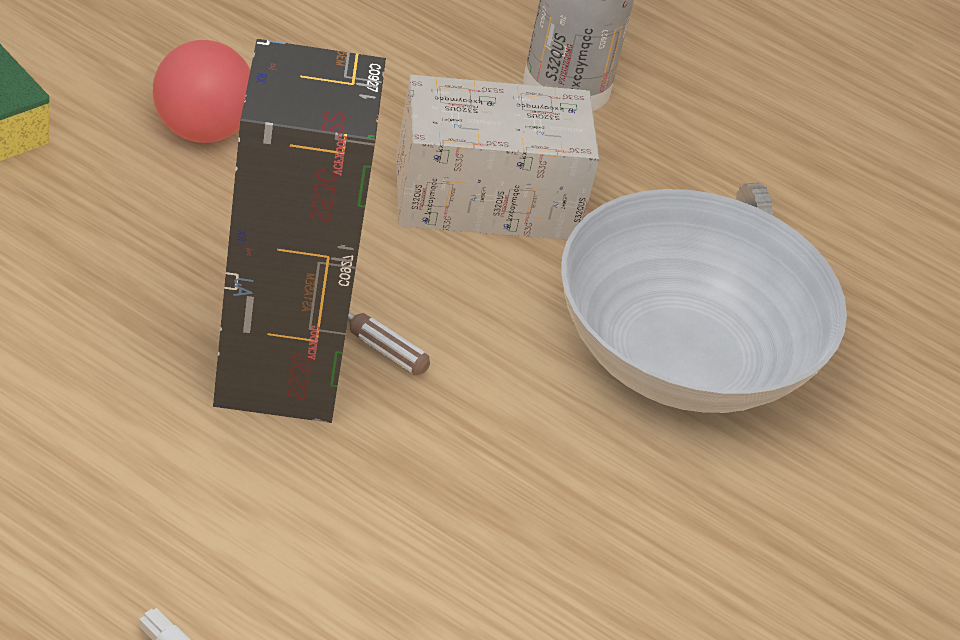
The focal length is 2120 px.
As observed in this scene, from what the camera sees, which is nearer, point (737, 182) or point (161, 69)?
point (161, 69)

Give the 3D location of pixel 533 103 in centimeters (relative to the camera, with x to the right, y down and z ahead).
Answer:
(3.4, -13.9, 136.7)

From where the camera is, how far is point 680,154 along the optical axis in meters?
1.468

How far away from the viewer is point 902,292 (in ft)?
4.599

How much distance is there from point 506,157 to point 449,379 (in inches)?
5.96

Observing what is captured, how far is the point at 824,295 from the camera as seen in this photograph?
4.316 feet

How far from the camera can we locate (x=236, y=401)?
48.53 inches

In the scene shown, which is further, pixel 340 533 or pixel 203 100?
pixel 203 100

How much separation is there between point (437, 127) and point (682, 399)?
0.241 m

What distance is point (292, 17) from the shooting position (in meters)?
1.510

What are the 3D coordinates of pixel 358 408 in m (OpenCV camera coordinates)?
(-0.072, 0.052, 1.255)

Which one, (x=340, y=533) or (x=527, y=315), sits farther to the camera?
(x=527, y=315)

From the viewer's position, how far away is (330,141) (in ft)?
3.584

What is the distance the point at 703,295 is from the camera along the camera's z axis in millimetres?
1359

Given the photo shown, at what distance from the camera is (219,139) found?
1384mm

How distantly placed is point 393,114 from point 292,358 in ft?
0.978

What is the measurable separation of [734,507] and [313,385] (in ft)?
0.841
